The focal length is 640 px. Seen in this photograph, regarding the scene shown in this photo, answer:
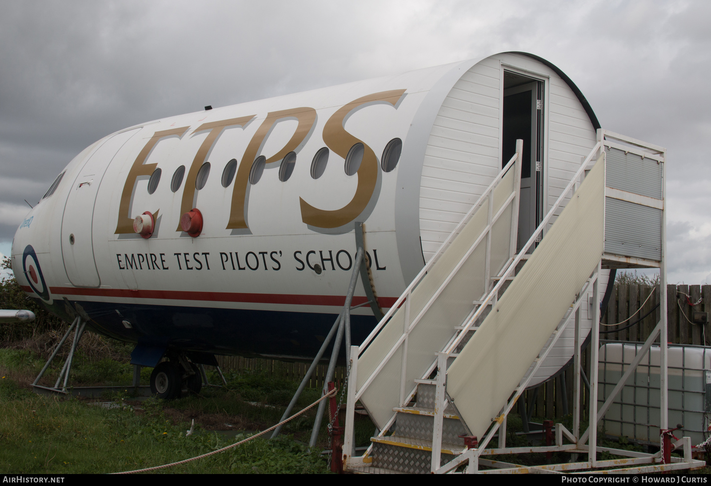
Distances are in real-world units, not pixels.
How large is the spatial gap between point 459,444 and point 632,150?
4404 millimetres

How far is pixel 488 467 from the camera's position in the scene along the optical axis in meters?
7.23

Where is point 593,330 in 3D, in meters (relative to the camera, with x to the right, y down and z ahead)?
(2.80, 1.03, 7.50)

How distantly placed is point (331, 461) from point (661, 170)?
563 cm

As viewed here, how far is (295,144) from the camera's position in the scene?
862 centimetres

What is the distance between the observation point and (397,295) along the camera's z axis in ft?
24.2

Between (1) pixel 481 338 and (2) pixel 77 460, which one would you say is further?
(2) pixel 77 460

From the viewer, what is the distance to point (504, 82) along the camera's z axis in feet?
28.7

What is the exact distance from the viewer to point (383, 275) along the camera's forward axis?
7422 millimetres

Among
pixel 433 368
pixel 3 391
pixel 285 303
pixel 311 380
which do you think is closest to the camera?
pixel 433 368

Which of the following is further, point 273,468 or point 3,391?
point 3,391

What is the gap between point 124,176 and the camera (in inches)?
442

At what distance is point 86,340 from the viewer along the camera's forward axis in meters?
19.3

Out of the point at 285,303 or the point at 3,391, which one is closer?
the point at 285,303

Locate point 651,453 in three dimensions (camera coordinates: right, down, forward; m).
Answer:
(4.02, 2.86, 8.66)

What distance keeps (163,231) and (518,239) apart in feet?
17.9

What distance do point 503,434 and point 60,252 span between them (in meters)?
8.93

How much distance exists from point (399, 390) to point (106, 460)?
3.40m

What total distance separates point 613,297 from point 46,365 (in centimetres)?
1076

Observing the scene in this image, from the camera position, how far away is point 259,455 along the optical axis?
7.07 m

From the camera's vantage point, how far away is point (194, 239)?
376 inches

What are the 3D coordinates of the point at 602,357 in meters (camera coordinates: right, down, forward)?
(3.68, 1.71, 9.50)

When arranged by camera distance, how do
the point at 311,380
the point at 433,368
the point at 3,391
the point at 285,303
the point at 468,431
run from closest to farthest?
the point at 468,431 < the point at 433,368 < the point at 285,303 < the point at 3,391 < the point at 311,380
